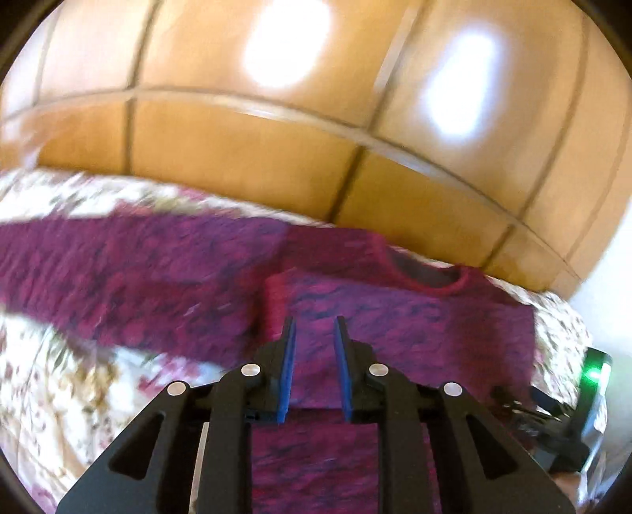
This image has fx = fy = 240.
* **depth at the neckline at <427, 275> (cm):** 28.2
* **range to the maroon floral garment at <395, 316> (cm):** 18.1
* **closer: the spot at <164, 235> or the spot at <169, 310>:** spot at <169, 310>
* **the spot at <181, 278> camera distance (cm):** 16.9
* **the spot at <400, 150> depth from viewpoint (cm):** 31.3
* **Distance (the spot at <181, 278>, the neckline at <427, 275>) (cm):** 26.7
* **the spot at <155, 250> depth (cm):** 17.6
